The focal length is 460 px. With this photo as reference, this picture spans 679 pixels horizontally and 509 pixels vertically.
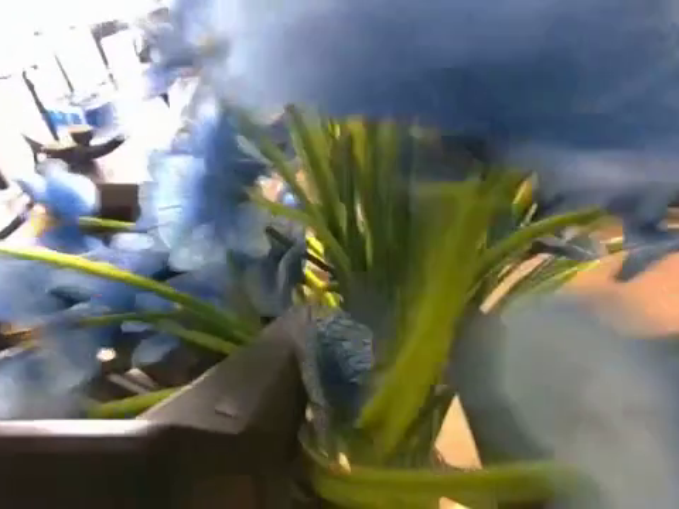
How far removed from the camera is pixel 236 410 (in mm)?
61

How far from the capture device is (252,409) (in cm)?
6.2

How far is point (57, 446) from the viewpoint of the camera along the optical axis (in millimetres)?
35

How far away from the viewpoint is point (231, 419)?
0.193 feet

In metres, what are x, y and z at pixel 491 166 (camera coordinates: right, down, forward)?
(0.028, -0.016, 0.083)

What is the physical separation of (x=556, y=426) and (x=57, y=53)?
4929 millimetres

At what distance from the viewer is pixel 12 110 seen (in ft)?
11.76

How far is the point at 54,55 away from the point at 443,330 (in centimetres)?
487.7

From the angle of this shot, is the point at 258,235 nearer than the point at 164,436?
No

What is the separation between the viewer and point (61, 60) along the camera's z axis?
13.097ft

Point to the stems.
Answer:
(422, 354)

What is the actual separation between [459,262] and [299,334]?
34 mm

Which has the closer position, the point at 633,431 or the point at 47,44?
the point at 633,431

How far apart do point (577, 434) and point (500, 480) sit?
16mm

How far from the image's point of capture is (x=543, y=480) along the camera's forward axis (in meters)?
0.07

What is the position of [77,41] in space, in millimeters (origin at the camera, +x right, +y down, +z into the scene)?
(-2334, -1895, 4082)

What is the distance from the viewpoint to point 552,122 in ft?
0.25

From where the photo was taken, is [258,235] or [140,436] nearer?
[140,436]
